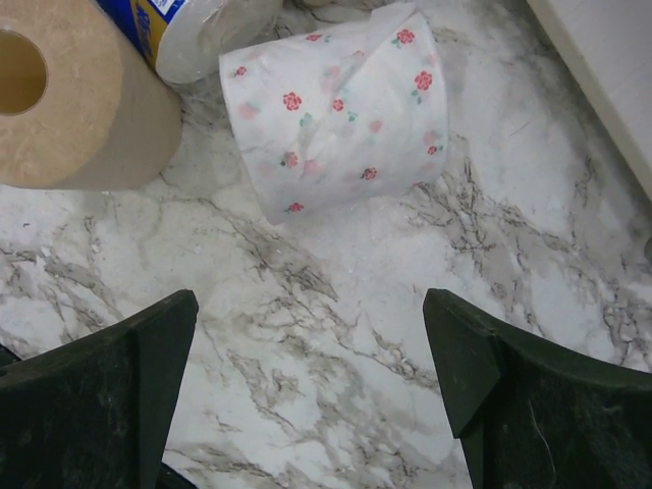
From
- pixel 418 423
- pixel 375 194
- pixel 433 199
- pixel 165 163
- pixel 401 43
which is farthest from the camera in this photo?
pixel 418 423

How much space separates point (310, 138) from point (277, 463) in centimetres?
28.5

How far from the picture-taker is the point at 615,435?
0.056 meters

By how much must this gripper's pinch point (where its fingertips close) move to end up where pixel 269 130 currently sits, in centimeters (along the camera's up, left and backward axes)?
(7.8, 2.3, -5.8)

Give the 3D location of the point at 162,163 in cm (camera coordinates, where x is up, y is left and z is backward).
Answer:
(6.1, 12.2, -29.4)

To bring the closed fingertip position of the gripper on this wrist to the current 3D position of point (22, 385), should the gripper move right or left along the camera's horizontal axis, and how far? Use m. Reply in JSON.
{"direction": "left", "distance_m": 0.044}

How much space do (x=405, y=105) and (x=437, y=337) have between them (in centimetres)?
12.8

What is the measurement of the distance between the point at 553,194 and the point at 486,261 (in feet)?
0.256

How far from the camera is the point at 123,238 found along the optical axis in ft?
1.023

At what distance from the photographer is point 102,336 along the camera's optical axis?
9.6 cm

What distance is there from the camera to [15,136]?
0.197 m

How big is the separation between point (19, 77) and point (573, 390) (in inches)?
10.72

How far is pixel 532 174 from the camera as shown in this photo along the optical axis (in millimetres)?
325

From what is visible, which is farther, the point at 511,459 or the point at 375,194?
the point at 375,194

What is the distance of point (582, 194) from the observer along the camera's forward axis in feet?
1.084

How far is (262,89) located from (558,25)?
191 millimetres

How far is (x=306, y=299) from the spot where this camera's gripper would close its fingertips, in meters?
0.181

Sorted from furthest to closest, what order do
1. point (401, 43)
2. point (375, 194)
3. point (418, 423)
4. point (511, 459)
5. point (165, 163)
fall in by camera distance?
point (418, 423) → point (165, 163) → point (375, 194) → point (401, 43) → point (511, 459)

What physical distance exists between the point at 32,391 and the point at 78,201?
286 millimetres

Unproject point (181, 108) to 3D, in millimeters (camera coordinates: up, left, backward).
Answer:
(104, 110, -300)

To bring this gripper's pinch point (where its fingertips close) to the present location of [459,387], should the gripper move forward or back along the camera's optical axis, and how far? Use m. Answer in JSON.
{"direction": "back", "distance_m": 0.037}

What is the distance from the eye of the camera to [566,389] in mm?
63

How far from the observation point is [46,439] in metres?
0.068

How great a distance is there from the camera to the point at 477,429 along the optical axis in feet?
0.330

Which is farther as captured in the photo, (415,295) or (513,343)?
(415,295)

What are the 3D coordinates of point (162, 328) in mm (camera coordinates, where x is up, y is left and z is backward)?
(-24, 48, -117)

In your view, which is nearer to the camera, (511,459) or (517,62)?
(511,459)
